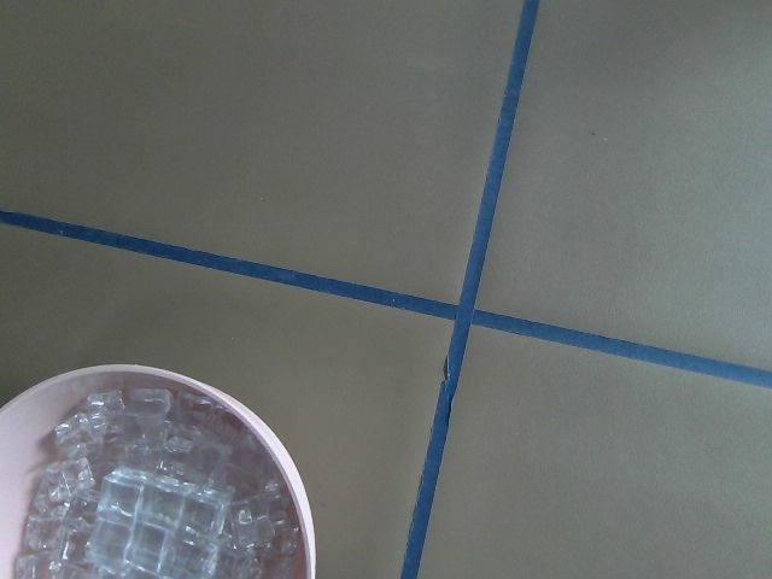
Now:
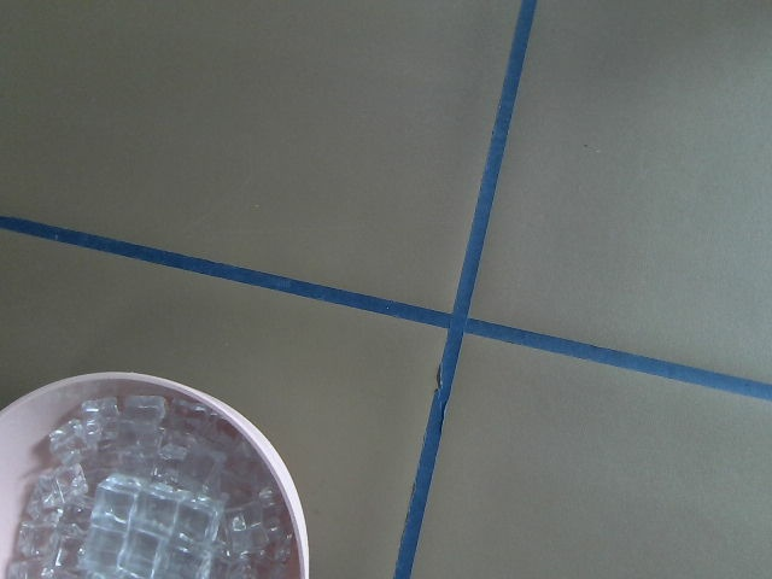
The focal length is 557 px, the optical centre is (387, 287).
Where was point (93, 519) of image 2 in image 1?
[99, 512]
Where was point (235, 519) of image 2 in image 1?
[241, 512]
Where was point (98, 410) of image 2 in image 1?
[103, 404]
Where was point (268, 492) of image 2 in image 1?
[274, 485]
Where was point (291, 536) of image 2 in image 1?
[297, 529]
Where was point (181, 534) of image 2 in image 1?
[187, 528]
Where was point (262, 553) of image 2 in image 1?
[269, 545]
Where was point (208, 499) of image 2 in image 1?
[214, 493]
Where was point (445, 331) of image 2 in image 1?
[452, 322]
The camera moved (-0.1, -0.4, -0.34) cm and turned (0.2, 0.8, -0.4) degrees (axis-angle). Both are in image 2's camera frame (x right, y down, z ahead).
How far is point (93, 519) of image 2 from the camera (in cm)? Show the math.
In image 1: (99, 512)
Lens distortion: small
With the camera's turn undone = (99, 512) rotated by (-0.2, -0.8, 0.4) degrees = (87, 514)
Disparity in x = 87 - 93 = -6 px, too small to triangulate
Estimated depth ≈ 31.5 cm
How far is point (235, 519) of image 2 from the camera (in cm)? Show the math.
In image 1: (241, 512)
Lens distortion: small
With the camera's turn undone = (241, 512) rotated by (-0.2, -0.8, 0.4) degrees = (231, 514)
Disparity in y = 514 - 519 = -5 px, too small to triangulate
Estimated depth ≈ 31.4 cm
